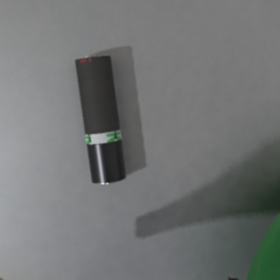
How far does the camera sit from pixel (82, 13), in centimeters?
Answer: 20.0
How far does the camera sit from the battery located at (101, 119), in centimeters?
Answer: 19.0
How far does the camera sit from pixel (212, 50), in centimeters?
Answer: 20.3
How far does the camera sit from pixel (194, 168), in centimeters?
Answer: 20.8
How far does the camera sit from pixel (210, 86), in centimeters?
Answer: 20.5
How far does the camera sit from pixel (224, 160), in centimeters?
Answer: 20.8
